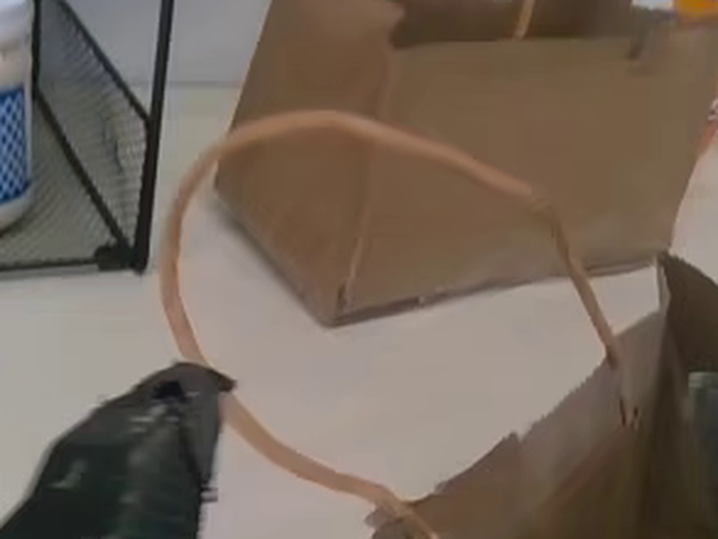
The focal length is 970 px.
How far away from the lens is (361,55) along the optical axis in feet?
1.24

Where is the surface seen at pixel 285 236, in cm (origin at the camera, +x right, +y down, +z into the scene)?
(-3.3, -1.4, 44.3)

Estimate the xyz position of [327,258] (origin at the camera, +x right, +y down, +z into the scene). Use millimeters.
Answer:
(-14, -4, 420)

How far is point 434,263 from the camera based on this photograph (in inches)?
17.28

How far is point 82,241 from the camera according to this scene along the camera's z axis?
444 mm

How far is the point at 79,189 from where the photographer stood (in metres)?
0.47

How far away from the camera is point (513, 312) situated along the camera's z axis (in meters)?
0.47

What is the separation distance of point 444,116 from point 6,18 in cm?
17.9

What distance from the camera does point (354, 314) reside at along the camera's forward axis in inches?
17.37

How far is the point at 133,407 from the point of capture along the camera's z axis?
9.4cm

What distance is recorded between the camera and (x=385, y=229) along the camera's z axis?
1.337 ft

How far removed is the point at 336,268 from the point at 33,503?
0.34 m

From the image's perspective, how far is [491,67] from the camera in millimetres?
390

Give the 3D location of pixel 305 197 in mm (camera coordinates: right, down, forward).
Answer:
(-23, -31, 426)
